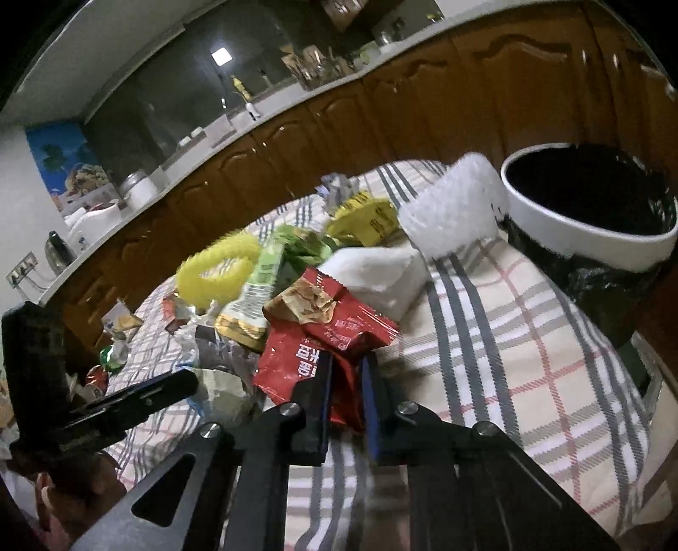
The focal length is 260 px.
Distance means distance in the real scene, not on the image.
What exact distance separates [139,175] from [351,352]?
6.747 feet

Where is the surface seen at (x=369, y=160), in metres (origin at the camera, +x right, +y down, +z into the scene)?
(0.153, -0.806, 1.465)

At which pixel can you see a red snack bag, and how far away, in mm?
(326,335), 128 mm

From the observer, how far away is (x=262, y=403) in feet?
0.553

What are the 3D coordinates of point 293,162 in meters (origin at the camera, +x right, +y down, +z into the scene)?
(-0.300, -0.762, 1.384)

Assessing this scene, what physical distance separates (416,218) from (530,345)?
0.123 meters

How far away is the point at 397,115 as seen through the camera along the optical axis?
1.080 meters

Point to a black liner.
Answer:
[590,187]

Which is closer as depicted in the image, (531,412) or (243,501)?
(243,501)

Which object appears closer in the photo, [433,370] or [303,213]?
[433,370]

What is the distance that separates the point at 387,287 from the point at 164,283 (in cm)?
67.9

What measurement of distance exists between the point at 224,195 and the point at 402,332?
62.14 inches

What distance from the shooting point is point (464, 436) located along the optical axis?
6.6 centimetres

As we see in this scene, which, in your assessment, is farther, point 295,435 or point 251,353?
point 251,353

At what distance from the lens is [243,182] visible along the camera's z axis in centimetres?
138.2

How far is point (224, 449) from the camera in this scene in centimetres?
6.0

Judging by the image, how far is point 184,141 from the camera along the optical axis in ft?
5.217

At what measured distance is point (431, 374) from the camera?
13.3 cm

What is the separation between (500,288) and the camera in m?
0.144
